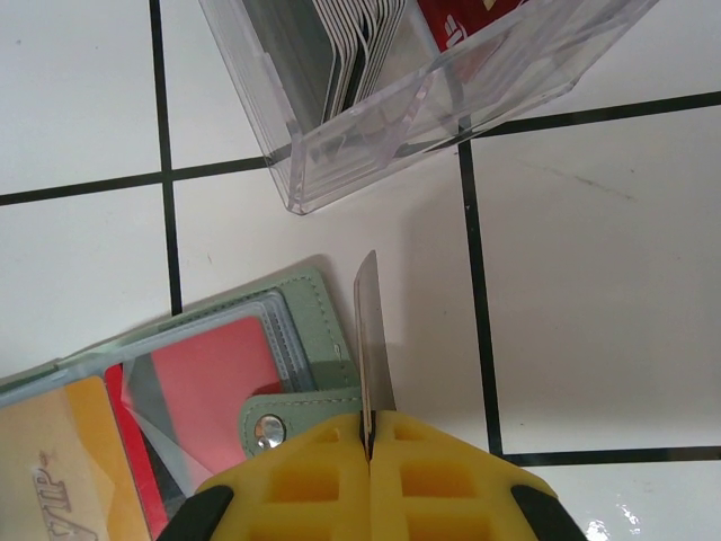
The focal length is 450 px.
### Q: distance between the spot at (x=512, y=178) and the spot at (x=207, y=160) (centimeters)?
about 9.9 centimeters

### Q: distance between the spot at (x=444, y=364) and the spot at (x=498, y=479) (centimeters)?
about 7.2 centimeters

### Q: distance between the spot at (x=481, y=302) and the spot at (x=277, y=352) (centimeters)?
about 6.6 centimeters

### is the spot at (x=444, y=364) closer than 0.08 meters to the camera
no

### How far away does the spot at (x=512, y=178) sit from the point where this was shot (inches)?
about 5.3 inches

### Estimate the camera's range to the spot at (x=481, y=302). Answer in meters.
about 0.135 meters

